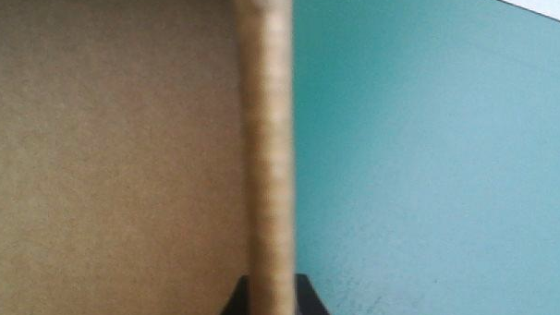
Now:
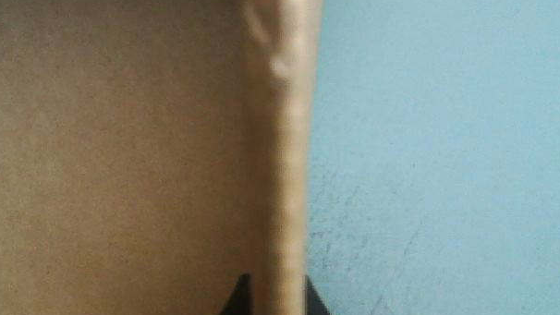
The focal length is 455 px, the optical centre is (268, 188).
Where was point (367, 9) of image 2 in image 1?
[398, 135]
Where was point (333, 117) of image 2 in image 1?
[360, 229]
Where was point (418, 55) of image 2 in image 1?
[444, 179]
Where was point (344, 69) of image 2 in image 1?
[373, 186]
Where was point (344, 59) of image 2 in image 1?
[374, 177]
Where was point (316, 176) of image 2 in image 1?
[340, 283]
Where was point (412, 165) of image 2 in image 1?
[434, 281]
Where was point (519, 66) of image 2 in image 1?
[545, 195]
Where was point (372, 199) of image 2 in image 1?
[393, 311]
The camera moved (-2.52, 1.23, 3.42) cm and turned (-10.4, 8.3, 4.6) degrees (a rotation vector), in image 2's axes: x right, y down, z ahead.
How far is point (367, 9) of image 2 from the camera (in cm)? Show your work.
In image 1: (398, 135)
Lens distortion: small
With the camera's turn undone = (398, 135) rotated by (10.4, -8.3, -4.6) degrees = (325, 44)
Disparity in x = 325 − 367 = -42 px
Pixels from centre = 325 − 268 = 57 px
Depth = (focal length × move right − pixels from centre × move ahead) ÷ disparity = (455 × (-2.52) − 57 × 3.42) ÷ (-42) = (-1146.6 − 194.94) ÷ (-42) = -1341.54 ÷ (-42) = 31.9 cm
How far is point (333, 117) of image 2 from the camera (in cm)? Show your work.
In image 1: (360, 229)
Lens distortion: small
With the camera's turn undone = (360, 229) rotated by (10.4, -8.3, -4.6) degrees = (292, 141)
Disparity in x = 292 − 333 = -41 px
Pixels from centre = 292 − 268 = 24 px
Depth = (focal length × move right − pixels from centre × move ahead) ÷ disparity = (455 × (-2.52) − 24 × 3.42) ÷ (-41) = (-1146.6 − 82.08) ÷ (-41) = -1228.68 ÷ (-41) = 30.0 cm
